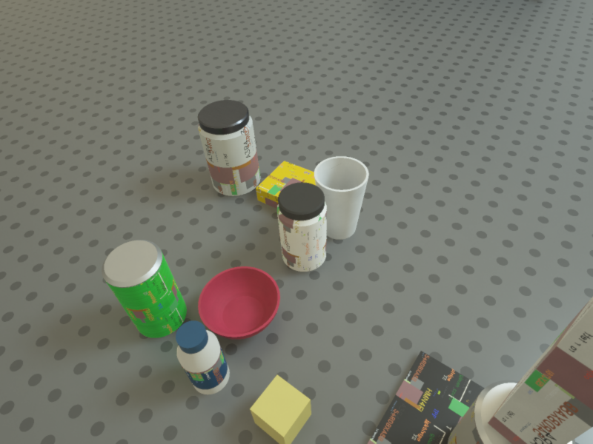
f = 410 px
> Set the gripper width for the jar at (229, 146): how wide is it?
8.1 cm
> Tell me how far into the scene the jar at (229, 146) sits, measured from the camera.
61.7 cm
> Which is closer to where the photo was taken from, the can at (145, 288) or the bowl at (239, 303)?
The can
